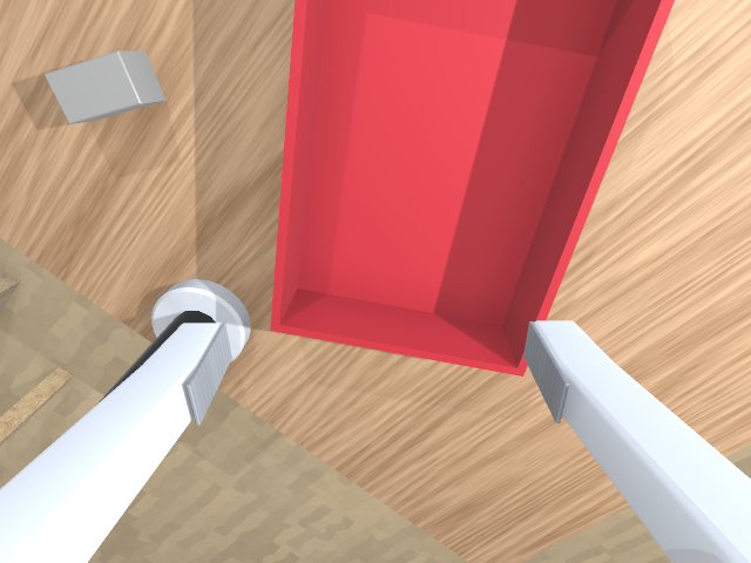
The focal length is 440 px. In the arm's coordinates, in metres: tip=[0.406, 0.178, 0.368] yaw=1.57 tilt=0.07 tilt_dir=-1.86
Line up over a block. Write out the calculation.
Block: pixel (106, 86)
Where the gripper would land: (399, 146)
Offset right in the image ≈ -0.205 m
Offset up in the image ≈ 0.046 m
Image right, in the arm's axes = (cos(yaw), sin(yaw)) = (cos(1.57), sin(1.57)) = (0.001, 1.000)
Image up, in the arm's axes = (-sin(yaw), cos(yaw)) = (-1.000, 0.001)
Move = offset right · image right + offset up · image up = -0.205 · (0.001, 1.000) + 0.046 · (-1.000, 0.001) = (-0.046, -0.205) m
Goal = tip + move = (0.406, 0.178) + (-0.046, -0.205) = (0.360, -0.027) m
Length of the move = √((-0.046)² + (-0.205)²) = 0.210 m
Lined up already (within 0.02 m)? 0.210 ≥ 0.02, so no
